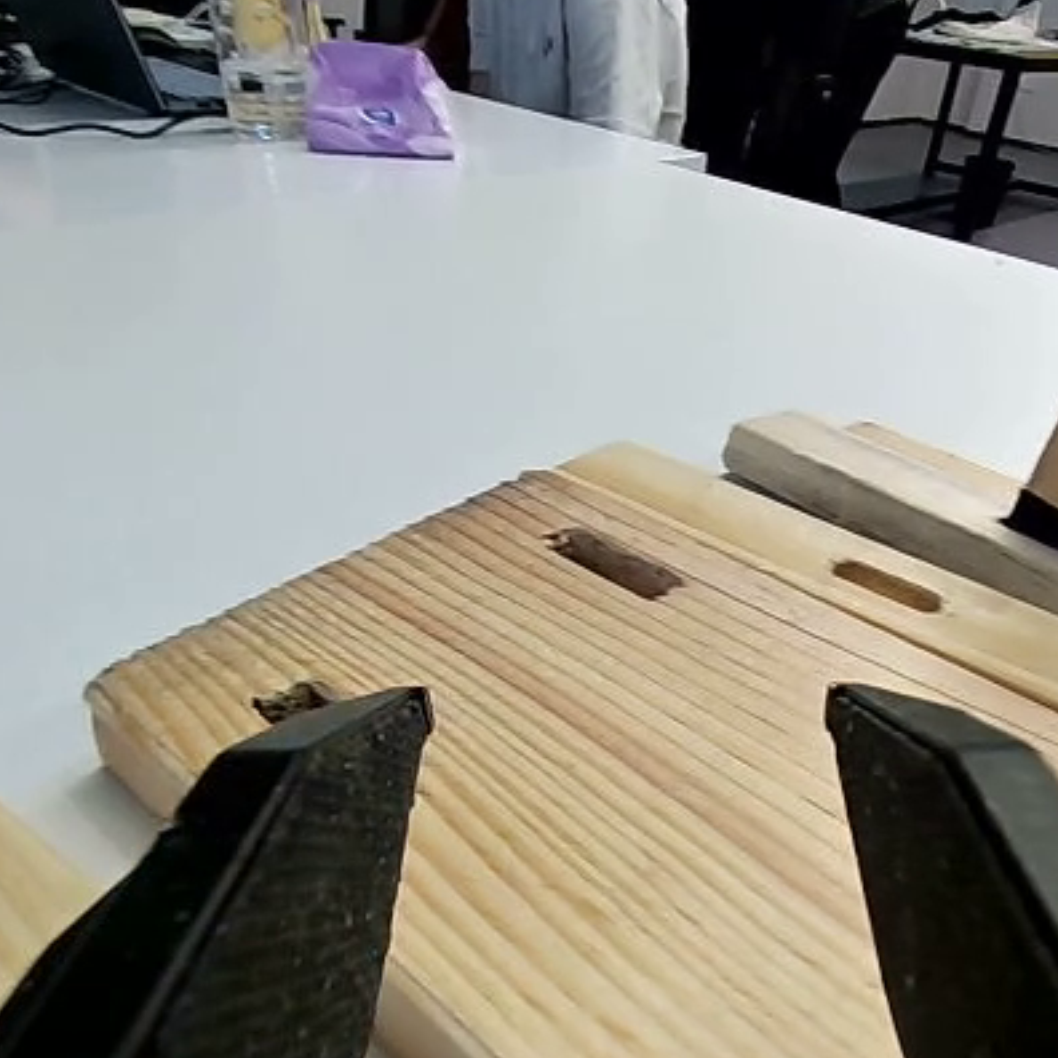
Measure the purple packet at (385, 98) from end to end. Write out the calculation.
Real span ≈ 11.1 cm
Opposite edges: (308, 98), (444, 98)
Apparent span = 444 - 308 = 136 px
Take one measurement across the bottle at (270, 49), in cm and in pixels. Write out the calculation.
Real span ≈ 7.3 cm
Opposite edges: (220, 53), (308, 46)
Apparent span = √((308 - 220)² + (53 - 46)²) = 88 px
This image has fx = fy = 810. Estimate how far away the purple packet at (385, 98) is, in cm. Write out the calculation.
Distance = focal length × real span / apparent span = 810 × 11.1 / 136 = 66.1 cm
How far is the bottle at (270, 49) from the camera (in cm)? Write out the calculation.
Distance = focal length × real span / apparent span = 810 × 7.3 / 88 = 67.2 cm
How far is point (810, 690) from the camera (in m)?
0.19
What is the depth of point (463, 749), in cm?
16.9
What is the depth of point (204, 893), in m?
0.06
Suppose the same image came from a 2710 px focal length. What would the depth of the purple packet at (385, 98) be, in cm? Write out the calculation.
Distance = focal length × real span / apparent span = 2710 × 11.1 / 136 = 221.2 cm
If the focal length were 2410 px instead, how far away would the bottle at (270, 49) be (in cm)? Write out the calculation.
Distance = focal length × real span / apparent span = 2410 × 7.3 / 88 = 199.9 cm
